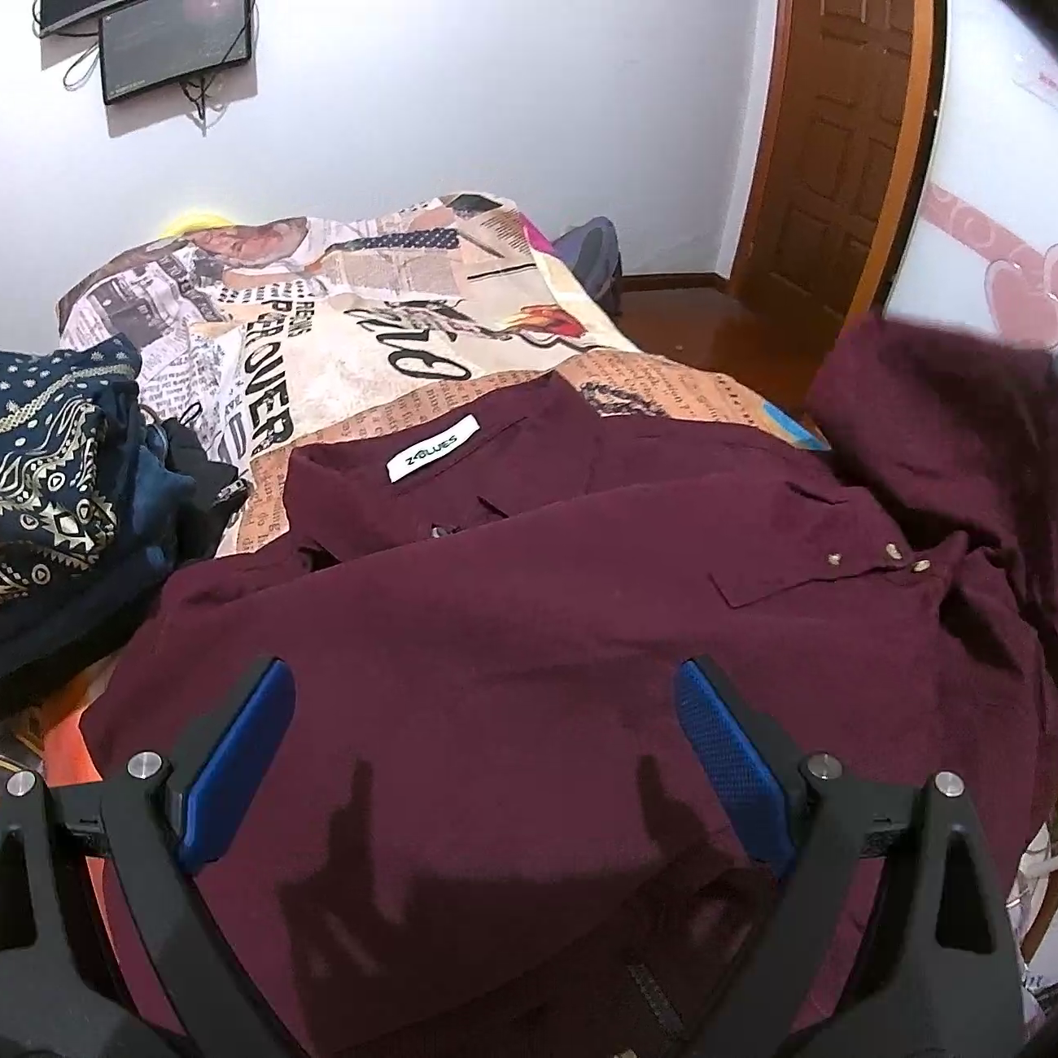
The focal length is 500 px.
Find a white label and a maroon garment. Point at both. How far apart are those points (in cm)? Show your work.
White label: at (431, 449), depth ≈ 30.2 cm
Maroon garment: at (485, 798), depth ≈ 16.0 cm
Difference in the image plane ≈ 14.8 cm
Depth difference = 30.2 − 16.0 = 14.2 cm
Straight-line distance = √(difference in the image plane² + depth difference²) = √(14.8² + 14.2²) = 20.5 cm
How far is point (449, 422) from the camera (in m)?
0.312
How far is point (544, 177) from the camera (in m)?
1.353
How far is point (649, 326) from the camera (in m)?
1.616
